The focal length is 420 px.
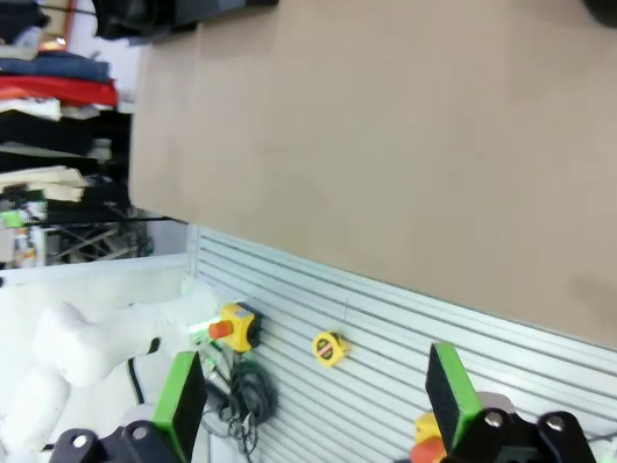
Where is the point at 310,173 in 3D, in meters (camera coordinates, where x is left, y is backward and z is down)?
(-0.002, -0.562, -0.077)

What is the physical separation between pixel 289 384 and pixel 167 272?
146.2 cm

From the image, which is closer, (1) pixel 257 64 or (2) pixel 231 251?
(1) pixel 257 64

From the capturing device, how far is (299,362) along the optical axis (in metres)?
0.803

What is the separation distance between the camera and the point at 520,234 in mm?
374

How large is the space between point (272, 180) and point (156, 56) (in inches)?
19.88

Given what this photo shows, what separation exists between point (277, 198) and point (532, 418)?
48.2cm

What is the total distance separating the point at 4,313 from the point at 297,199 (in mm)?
1622

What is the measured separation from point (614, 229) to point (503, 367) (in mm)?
283

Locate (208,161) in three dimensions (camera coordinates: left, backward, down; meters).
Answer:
(0.176, -0.728, -0.125)

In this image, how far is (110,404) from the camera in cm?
194.0

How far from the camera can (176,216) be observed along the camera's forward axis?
2.684 feet

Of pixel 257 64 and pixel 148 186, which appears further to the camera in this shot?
pixel 148 186

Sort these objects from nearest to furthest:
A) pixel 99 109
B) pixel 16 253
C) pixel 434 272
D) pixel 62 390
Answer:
pixel 434 272
pixel 62 390
pixel 99 109
pixel 16 253

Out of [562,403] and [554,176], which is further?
[562,403]

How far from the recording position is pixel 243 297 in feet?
2.984

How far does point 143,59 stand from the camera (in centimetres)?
91.4

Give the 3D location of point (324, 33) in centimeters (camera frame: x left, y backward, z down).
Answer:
(-2.1, -52.7, -26.7)

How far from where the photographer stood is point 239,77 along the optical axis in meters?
0.659

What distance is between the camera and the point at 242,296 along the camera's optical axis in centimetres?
91.3

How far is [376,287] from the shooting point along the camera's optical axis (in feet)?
2.192

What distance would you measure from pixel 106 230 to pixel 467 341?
3.364 m

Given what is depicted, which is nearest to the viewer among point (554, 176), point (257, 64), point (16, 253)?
point (554, 176)
